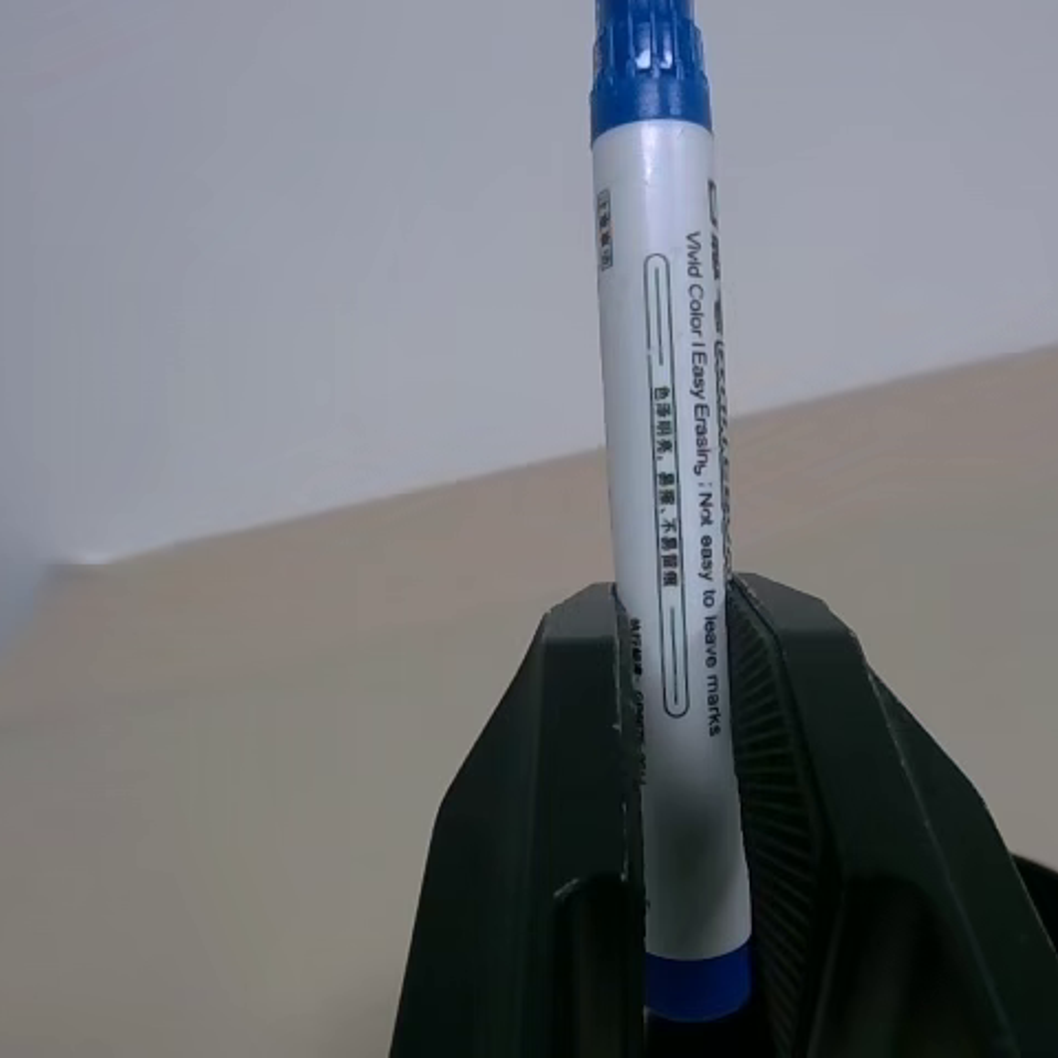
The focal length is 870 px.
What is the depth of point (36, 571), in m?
0.675
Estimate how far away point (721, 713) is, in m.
0.092
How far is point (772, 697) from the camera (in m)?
0.073
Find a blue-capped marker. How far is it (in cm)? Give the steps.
Pixel: (653, 148)
Opposite edges: (610, 512), (725, 507)
Size in pixels = √((725 − 610)² + (512 − 507)²) = 115 px
Physical size ≈ 1.2 cm
Depth = focal length × physical size ÷ size in pixels = 870 × 1.2 ÷ 115 = 9.1 cm
